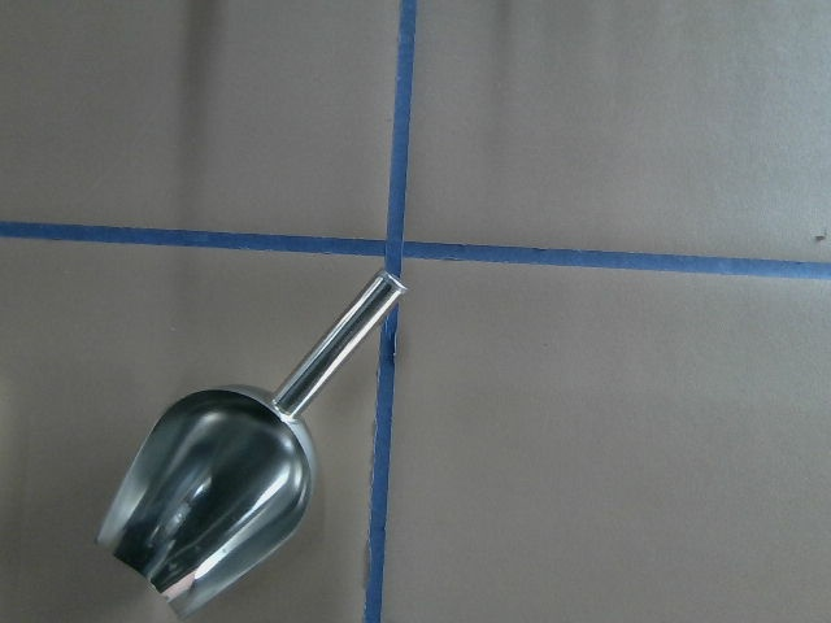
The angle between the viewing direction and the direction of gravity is 2°.
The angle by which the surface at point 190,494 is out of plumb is 81°.
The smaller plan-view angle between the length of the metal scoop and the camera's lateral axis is 47°.
